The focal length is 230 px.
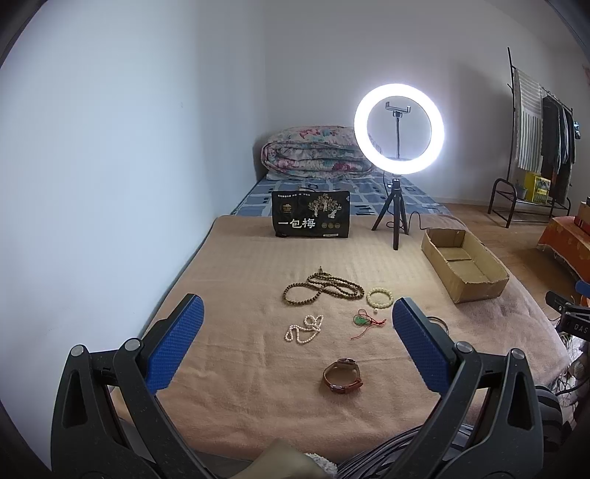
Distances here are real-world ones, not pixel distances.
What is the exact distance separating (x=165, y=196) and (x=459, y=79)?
2.376 metres

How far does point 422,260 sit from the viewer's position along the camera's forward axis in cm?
56.4

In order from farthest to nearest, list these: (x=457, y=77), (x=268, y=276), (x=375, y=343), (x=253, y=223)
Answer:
(x=457, y=77) > (x=253, y=223) > (x=268, y=276) > (x=375, y=343)

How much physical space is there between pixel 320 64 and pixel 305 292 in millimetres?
1729

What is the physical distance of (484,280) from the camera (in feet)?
1.436

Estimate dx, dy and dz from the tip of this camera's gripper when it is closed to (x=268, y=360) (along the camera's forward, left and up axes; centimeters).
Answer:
(20.8, 4.6, -18.1)

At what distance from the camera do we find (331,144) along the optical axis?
1275mm

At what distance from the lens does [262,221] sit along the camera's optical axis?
81.3 centimetres

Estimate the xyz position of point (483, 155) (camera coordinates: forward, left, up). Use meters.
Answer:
(1.588, -1.866, 0.772)

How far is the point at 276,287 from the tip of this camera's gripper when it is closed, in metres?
0.391

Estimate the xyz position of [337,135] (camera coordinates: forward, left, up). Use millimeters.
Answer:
(1259, -249, 581)

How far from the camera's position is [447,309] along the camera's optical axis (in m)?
0.393

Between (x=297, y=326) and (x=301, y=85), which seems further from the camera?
(x=301, y=85)

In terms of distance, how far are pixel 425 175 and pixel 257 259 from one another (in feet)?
6.065

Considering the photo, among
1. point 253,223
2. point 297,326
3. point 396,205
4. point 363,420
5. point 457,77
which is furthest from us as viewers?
point 457,77

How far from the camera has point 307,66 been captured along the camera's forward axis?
1.430 metres

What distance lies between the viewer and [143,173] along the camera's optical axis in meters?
0.403

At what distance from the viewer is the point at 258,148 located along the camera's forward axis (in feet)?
4.755

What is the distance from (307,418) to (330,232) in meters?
0.534

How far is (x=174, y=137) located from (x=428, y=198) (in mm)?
1196

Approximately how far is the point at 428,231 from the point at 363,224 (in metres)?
0.242

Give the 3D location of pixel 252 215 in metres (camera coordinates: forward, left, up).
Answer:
(0.922, 0.179, 0.070)

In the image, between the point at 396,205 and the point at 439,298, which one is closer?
the point at 439,298

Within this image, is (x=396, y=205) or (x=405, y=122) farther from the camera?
(x=405, y=122)

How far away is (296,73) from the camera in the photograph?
4.802 ft

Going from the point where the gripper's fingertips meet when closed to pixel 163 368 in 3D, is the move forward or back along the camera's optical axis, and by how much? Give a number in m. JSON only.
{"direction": "back", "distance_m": 0.066}

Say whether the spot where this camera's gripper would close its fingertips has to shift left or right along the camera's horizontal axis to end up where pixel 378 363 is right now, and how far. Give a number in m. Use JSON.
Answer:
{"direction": "right", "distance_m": 0.137}
